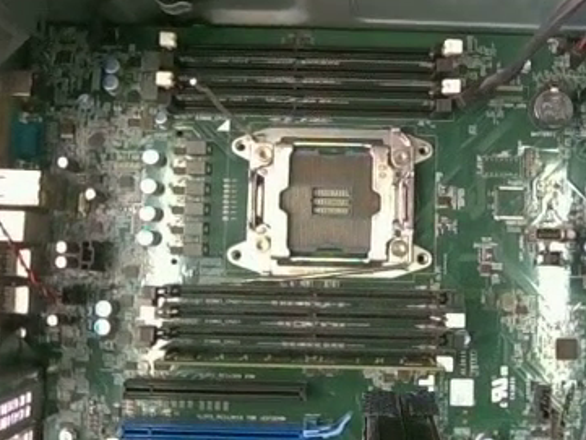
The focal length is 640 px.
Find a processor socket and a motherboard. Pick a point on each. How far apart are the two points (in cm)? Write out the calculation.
Processor socket: at (328, 189), depth ~ 32.7 cm
Motherboard: at (286, 232), depth ~ 32.2 cm
Gap in the image plane ~ 3.1 cm
Depth gap = 32.7 - 32.2 = 0.5 cm
Distance = sqrt(gap in the image plane**2 + depth gap**2) = sqrt(3.1**2 + 0.5**2) = 3.1 cm
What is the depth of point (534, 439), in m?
0.319
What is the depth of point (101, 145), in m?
0.331
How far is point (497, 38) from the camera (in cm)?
33.9
